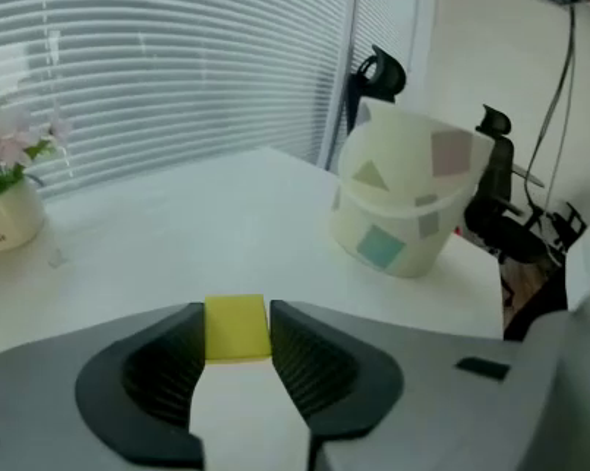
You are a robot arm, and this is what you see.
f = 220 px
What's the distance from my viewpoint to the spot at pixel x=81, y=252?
191 mm

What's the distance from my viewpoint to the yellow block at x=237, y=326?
105 mm

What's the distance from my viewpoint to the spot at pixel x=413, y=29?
1216 mm

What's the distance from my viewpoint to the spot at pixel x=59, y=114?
184 mm

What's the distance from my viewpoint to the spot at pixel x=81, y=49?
156 mm

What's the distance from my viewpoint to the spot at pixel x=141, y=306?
176 mm

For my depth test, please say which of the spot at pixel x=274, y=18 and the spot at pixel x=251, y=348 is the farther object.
The spot at pixel x=274, y=18

